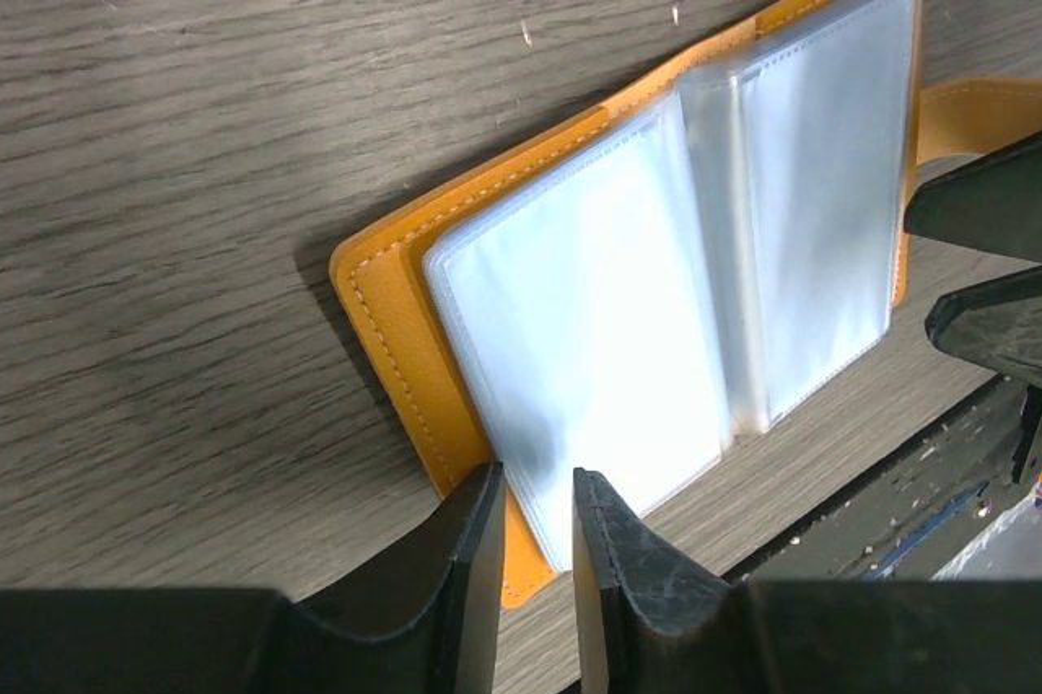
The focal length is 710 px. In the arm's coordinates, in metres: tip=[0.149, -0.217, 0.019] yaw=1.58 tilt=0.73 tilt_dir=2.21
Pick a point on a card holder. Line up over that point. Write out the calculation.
Card holder: at (980, 113)
Spot straight below the gripper: (529, 477)
Offset right in the image ~ 0.137 m
Offset up in the image ~ 0.067 m
Image right, in the arm's axes = (cos(yaw), sin(yaw)) = (cos(1.58), sin(1.58)) = (-0.009, 1.000)
Image up, in the arm's axes = (-sin(yaw), cos(yaw)) = (-1.000, -0.009)
Move = offset right * image right + offset up * image up = 0.137 * (-0.009, 1.000) + 0.067 * (-1.000, -0.009) = (-0.068, 0.136) m
New position = tip + move = (0.149, -0.217) + (-0.068, 0.136) = (0.081, -0.081) m
Distance to move = sqrt((-0.068)**2 + 0.136**2) = 0.152 m
Already lined up (within 0.02 m)? 0.152 >= 0.02, so no
